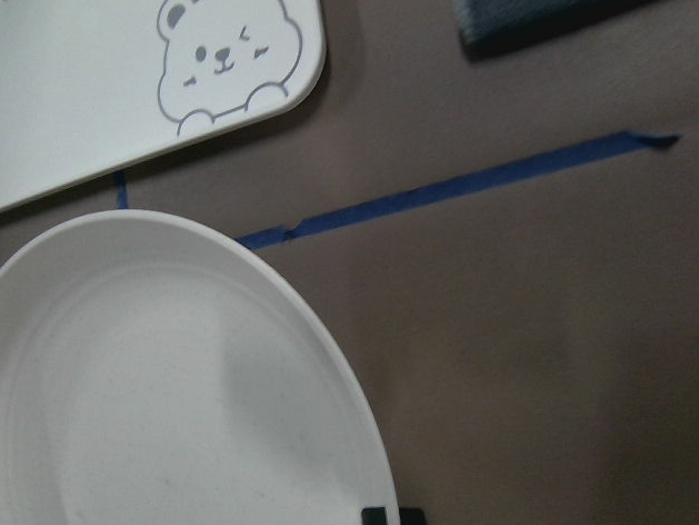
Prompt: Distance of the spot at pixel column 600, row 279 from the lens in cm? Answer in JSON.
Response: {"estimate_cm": 22.9}

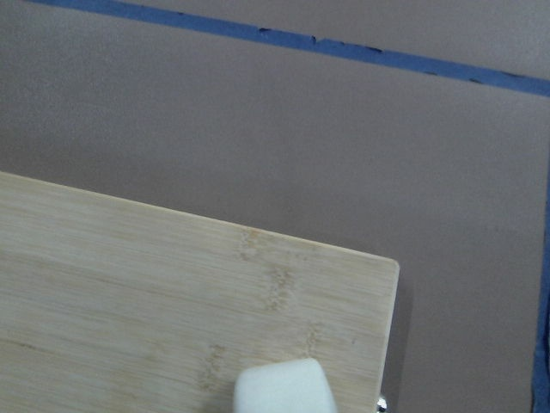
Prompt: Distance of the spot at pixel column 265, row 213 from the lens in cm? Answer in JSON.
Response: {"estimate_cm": 20.2}

